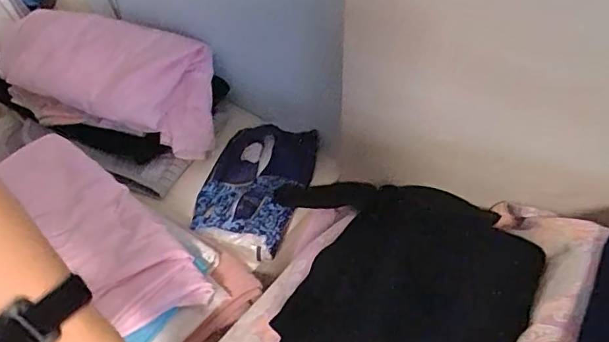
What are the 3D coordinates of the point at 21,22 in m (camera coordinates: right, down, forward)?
(-0.434, -0.228, 0.775)

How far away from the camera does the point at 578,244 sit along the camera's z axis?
14.77 inches

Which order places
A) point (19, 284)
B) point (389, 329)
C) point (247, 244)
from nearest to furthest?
1. point (19, 284)
2. point (389, 329)
3. point (247, 244)

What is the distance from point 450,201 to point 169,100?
1.272 ft

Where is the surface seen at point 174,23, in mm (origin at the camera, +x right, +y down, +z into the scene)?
(-187, -214, 731)

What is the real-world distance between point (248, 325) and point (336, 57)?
0.33 meters

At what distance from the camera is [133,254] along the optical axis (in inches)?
20.49

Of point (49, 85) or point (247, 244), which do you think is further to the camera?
point (49, 85)

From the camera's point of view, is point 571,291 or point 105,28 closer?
point 571,291

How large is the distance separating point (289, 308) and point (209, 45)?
1.433 feet

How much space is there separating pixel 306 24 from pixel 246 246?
0.27 meters

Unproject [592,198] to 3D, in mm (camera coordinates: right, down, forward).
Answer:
(253, 24, 445)

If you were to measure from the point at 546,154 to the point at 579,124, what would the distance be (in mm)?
48

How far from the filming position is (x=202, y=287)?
508mm

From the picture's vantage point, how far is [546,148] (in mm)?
459

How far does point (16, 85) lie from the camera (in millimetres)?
709

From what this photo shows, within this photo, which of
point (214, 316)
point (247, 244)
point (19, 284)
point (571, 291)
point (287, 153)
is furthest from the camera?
point (287, 153)

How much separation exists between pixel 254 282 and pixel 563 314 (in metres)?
0.33

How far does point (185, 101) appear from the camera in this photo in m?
0.69

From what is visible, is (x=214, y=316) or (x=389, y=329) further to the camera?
(x=214, y=316)

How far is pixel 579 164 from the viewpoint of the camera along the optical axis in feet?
1.44

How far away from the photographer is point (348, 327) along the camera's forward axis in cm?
40.9

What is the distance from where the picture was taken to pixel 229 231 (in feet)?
2.00
